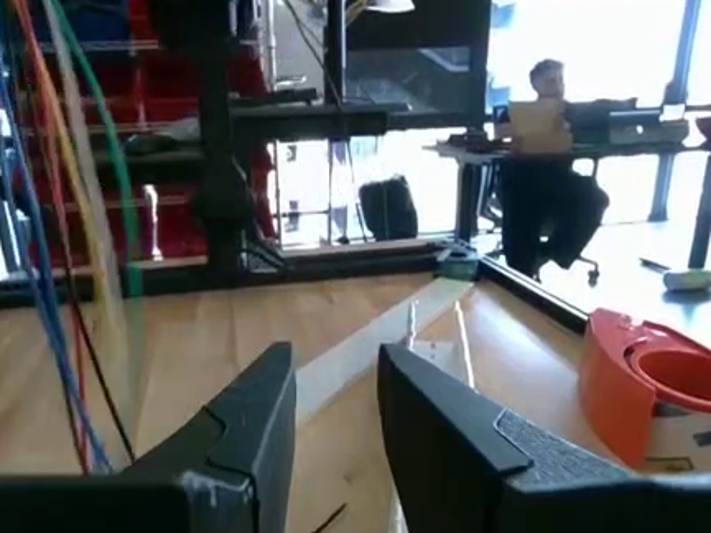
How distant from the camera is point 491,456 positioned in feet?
0.208

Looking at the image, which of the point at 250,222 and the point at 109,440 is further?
the point at 250,222

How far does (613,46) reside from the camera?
339.9 centimetres

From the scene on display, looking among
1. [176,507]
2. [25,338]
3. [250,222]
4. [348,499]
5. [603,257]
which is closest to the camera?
[176,507]

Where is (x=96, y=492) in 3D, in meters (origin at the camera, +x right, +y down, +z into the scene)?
(-0.016, 0.014, 0.032)

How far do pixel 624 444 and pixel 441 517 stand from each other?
37.2 centimetres

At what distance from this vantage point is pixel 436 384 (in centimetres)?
8.5

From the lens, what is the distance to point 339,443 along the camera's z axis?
38.8cm

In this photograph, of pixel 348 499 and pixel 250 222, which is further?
pixel 250 222

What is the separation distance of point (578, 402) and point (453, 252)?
363 mm

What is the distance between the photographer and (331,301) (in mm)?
650

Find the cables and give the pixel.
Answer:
(91, 226)

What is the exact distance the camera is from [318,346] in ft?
1.752

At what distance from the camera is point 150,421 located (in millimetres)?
405

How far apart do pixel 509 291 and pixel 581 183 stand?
210.1cm

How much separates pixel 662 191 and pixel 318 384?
392.5 centimetres

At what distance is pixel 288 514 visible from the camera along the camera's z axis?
32.0 cm

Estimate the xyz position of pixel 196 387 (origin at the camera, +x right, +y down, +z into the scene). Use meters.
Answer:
(-0.141, 0.107, 0.457)
